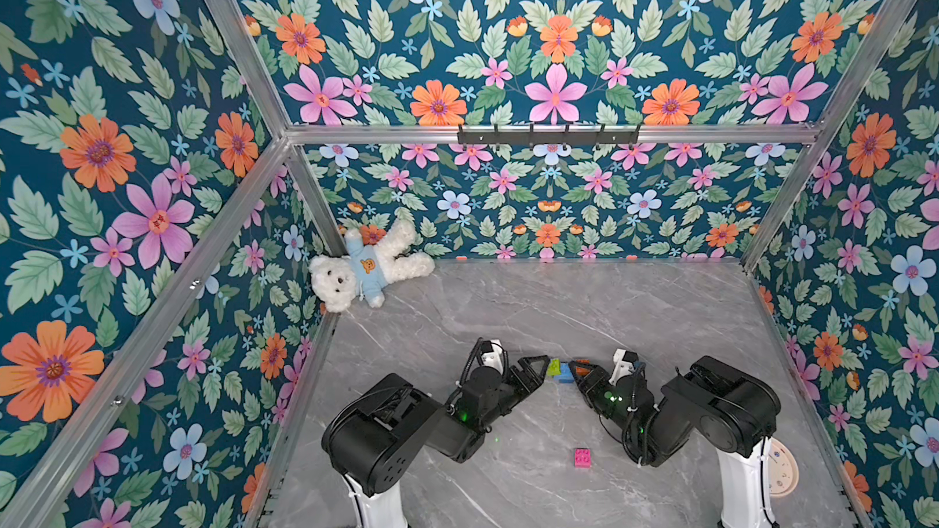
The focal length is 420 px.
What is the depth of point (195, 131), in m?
0.73
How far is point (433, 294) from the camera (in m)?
1.16
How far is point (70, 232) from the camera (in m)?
0.53
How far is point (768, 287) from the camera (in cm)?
118.9
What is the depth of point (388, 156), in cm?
100.5
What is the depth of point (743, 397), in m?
0.56
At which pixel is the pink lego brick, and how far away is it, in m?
(583, 457), 0.857 m
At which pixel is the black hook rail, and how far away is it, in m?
(568, 137), 0.929 m
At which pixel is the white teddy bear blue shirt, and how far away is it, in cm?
(362, 272), 109.9 cm
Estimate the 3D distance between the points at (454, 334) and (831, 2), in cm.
101.3
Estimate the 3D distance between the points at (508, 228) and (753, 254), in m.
0.70
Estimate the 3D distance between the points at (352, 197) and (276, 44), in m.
0.36
